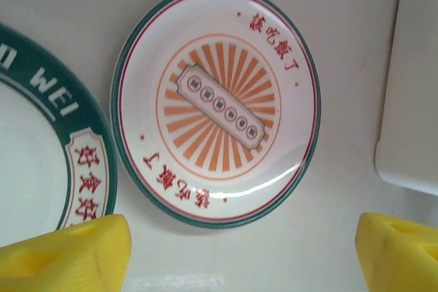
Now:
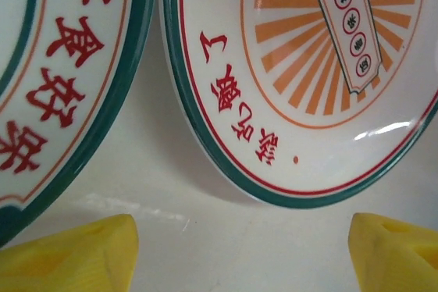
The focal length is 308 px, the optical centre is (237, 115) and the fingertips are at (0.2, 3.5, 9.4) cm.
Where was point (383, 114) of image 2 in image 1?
[281, 153]
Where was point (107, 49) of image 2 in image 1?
[103, 181]
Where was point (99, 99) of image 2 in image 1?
[105, 203]
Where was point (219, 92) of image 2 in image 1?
[162, 180]
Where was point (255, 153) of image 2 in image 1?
[195, 204]
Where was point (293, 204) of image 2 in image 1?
[230, 225]
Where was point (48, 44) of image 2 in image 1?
[79, 188]
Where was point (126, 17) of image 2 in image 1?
[107, 166]
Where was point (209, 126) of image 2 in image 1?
[161, 199]
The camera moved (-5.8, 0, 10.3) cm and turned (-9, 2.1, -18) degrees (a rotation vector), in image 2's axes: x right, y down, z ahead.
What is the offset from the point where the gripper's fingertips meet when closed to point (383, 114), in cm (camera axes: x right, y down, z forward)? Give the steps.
Match in image 1: (281, 153)
Lens distortion: small
With the camera's turn undone = (281, 153) rotated by (9, -2.1, 18) degrees = (263, 115)
Disparity in x = 263 - 383 = -120 px
Pixels from centre = 263 - 237 = 26 px
Depth = (focal length · move right - pixels from centre · move ahead) / disparity = (308 · (-5.8) - 26 · 10.3) / (-120) = (-1786.4 - 267.8) / (-120) = -2054.2 / (-120) = 17.1 cm
Right of the camera = (x - centre x) · depth / focal length = (383 - 237) · 17.1 / 308 = 8.1 cm
Down from the camera = (y - centre y) · depth / focal length = (114 - 115) · 17.1 / 308 = -0.1 cm
Offset = (right, down, depth) - fingertips = (8.1, -0.1, 17.1) - (0.2, 3.5, 9.4) = (7.9, -3.6, 7.7) cm
Between the fingers? no
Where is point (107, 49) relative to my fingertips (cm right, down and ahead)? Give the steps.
Match in image 1: (103, 181)
Lens distortion: small
With the camera's turn undone = (103, 181) rotated by (9, -2.1, 18) degrees = (84, 87)
Disparity in y = 87 - 49 = 38 px
Pixels from centre = 87 - 115 = -28 px
Depth = (focal length · move down - pixels from centre · move ahead) / disparity = (308 · 0 - (-28) · 10.3) / 38 = (0 - (-288.4)) / 38 = 288.4 / 38 = 7.6 cm
Right of the camera = (x - centre x) · depth / focal length = (107 - 237) · 7.6 / 308 = -3.2 cm
Down from the camera = (y - centre y) · depth / focal length = (49 - 115) · 7.6 / 308 = -1.6 cm
Offset = (right, down, depth) - fingertips = (-3.2, -1.6, 7.6) - (0.2, 3.5, 9.4) = (-3.4, -5.1, -1.8) cm
Between the fingers? no
